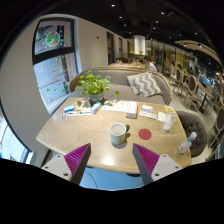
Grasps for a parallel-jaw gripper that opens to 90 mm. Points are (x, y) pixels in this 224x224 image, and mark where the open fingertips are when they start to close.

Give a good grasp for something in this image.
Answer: [[108, 135], [125, 138]]

